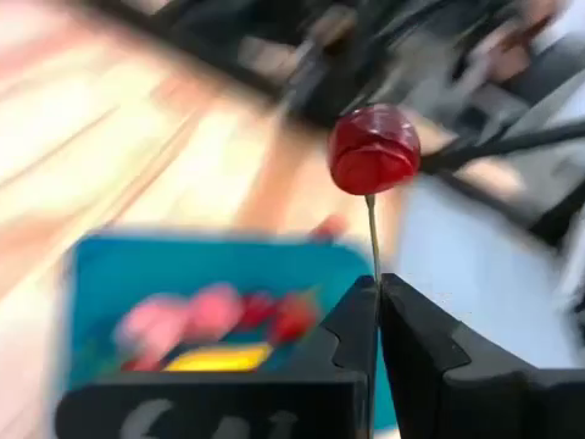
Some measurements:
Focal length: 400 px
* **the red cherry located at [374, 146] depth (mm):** 92
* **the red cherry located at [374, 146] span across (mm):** 23
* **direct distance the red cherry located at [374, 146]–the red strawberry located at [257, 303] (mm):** 202
